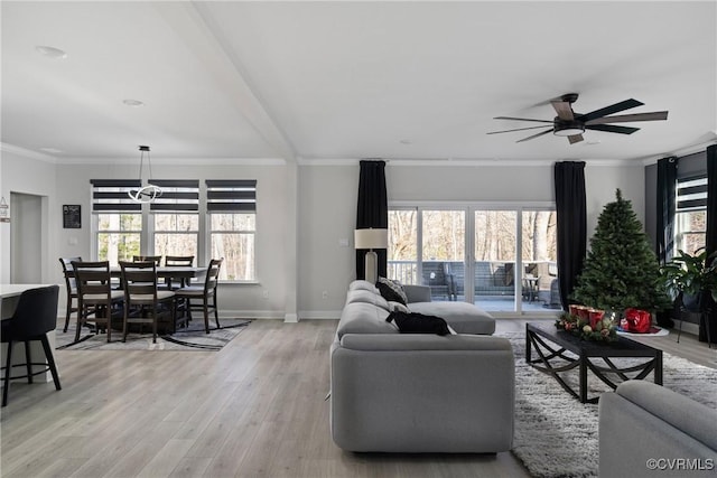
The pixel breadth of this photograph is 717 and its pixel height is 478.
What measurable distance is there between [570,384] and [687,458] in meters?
2.71

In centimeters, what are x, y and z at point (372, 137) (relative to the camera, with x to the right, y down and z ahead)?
(18, -134, 541)

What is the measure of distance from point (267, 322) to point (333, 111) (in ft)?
11.8

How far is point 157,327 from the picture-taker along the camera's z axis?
5.59 meters

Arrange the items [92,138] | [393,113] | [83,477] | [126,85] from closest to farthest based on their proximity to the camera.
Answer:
[83,477] < [126,85] < [393,113] < [92,138]

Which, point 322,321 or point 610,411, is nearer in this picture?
point 610,411

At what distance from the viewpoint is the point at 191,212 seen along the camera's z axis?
6914mm

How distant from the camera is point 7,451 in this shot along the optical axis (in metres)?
2.48

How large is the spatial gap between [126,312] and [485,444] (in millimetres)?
4564

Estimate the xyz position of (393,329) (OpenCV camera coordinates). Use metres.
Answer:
(0.23, 0.58, 2.65)

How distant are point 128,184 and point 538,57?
647 centimetres

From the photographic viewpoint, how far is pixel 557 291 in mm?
6930

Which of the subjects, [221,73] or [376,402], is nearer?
[376,402]

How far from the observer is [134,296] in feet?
17.1

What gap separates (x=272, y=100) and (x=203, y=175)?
3478 mm

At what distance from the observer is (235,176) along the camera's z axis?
272 inches

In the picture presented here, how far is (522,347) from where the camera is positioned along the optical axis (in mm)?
4863

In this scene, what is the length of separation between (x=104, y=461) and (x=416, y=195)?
552 cm

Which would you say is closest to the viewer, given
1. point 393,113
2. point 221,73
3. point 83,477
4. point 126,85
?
point 83,477

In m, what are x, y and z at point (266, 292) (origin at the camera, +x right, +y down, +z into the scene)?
(-1.54, 0.90, 6.88)

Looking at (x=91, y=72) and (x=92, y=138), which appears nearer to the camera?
(x=91, y=72)

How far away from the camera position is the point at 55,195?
22.6 feet

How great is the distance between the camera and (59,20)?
259 cm
